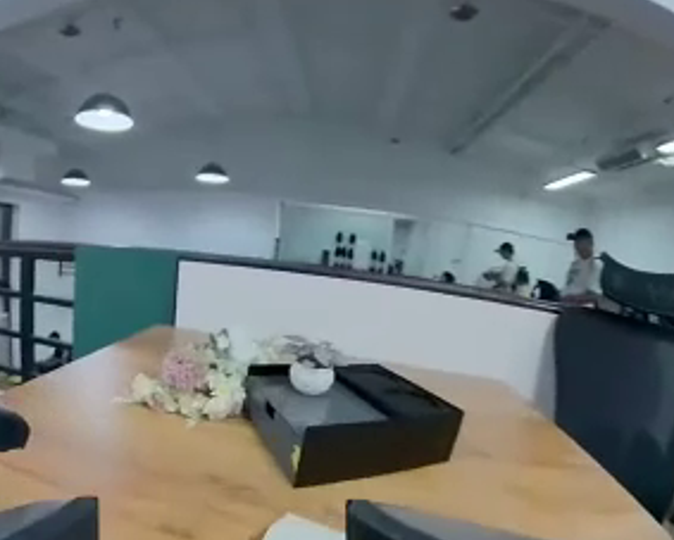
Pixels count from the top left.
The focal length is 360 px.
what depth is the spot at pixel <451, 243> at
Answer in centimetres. Approximately 585.1 cm.
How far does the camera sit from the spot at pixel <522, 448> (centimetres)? Approximately 58.9 cm.
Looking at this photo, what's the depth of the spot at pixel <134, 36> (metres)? Approximately 3.126 m.
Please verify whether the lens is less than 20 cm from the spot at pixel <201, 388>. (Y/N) N.
